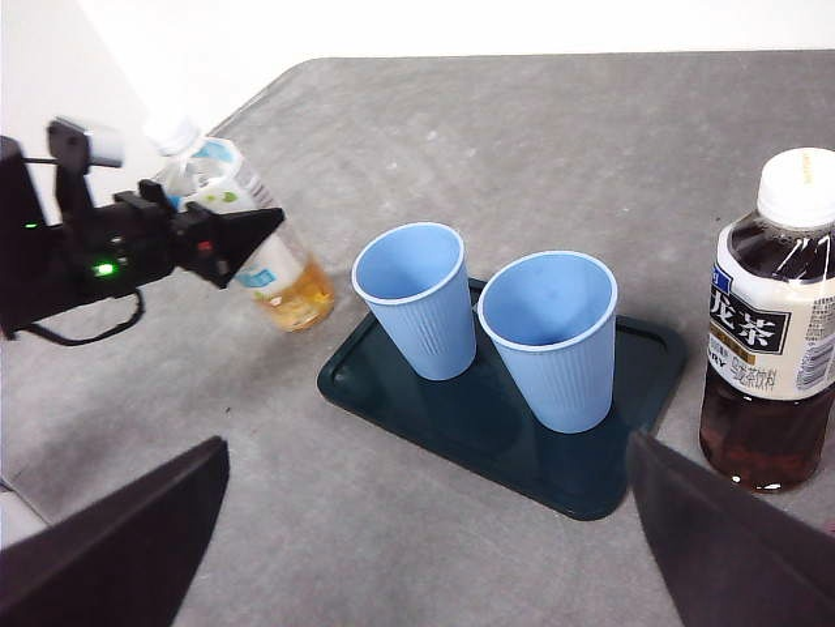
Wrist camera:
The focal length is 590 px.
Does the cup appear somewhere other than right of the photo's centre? No.
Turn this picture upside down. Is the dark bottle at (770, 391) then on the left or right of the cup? Left.
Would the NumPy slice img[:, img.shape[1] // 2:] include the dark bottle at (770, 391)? Yes.
